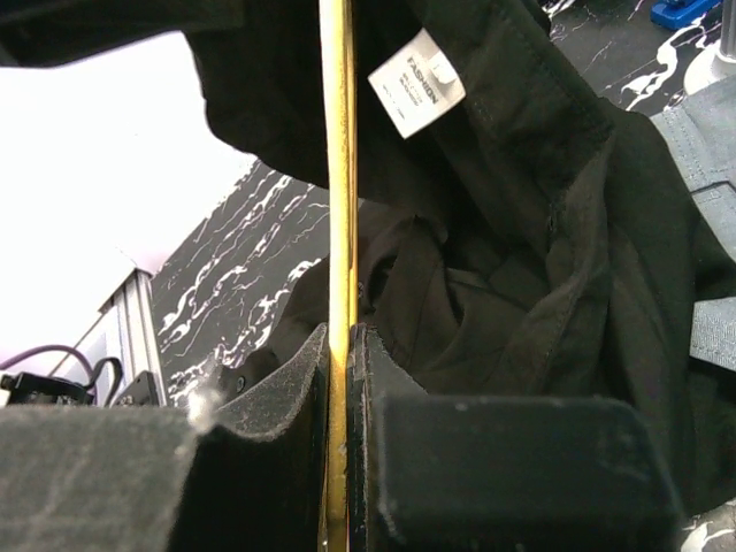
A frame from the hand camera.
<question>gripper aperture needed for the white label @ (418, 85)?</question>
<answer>I'd put it at 3.2 centimeters.</answer>
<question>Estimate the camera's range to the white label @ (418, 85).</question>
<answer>Roughly 18.6 centimeters from the viewpoint.</answer>
